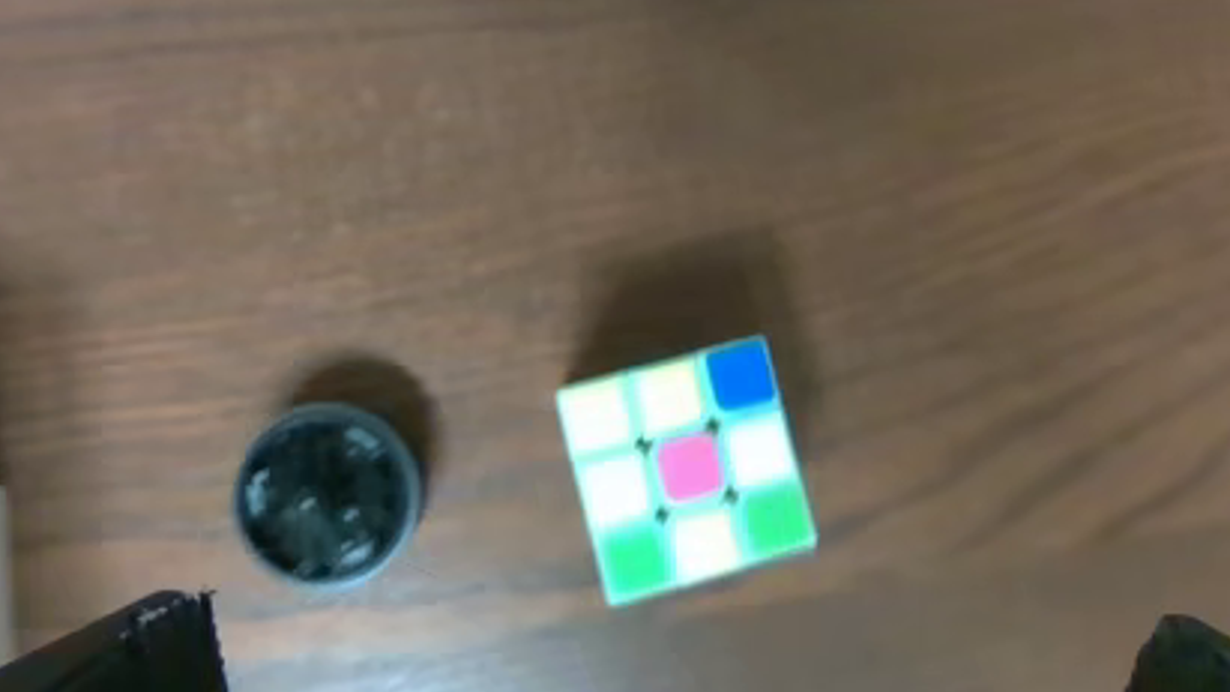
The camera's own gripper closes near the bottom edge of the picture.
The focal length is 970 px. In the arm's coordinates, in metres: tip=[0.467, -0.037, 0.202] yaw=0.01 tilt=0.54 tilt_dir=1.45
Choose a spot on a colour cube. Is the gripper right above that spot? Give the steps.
Colour cube: pixel (686, 471)
Spot straight below the gripper: (622, 524)
Gap right in the picture ~ 0.016 m
Gap up in the picture ~ 0.013 m
Picture right, in the arm's axes = (cos(yaw), sin(yaw)) = (cos(0.01), sin(0.01)) = (1.000, 0.010)
Picture up, in the arm's axes = (-sin(yaw), cos(yaw)) = (-0.010, 1.000)
Move = gap right * picture right + gap up * picture up = 0.016 * (1.000, 0.010) + 0.013 * (-0.010, 1.000) = (0.016, 0.013) m
Target = tip + move = (0.467, -0.037) + (0.016, 0.013) = (0.483, -0.024) m
Distance to move = sqrt(0.016**2 + 0.013**2) = 0.021 m
Lined up (within 0.02 m)? 0.021 >= 0.02, so no
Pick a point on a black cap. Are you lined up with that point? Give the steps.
Black cap: pixel (333, 498)
Spot straight below the gripper: (622, 524)
Gap right in the picture ~ -0.080 m
Gap up in the picture ~ 0.003 m
Picture right, in the arm's axes = (cos(yaw), sin(yaw)) = (cos(0.01), sin(0.01)) = (1.000, 0.010)
Picture up, in the arm's axes = (-sin(yaw), cos(yaw)) = (-0.010, 1.000)
Move = gap right * picture right + gap up * picture up = -0.080 * (1.000, 0.010) + 0.003 * (-0.010, 1.000) = (-0.080, 0.002) m
Target = tip + move = (0.467, -0.037) + (-0.080, 0.002) = (0.387, -0.035) m
Distance to move = sqrt((-0.080)**2 + 0.002**2) = 0.080 m
Lined up (within 0.02 m)? 0.080 >= 0.02, so no
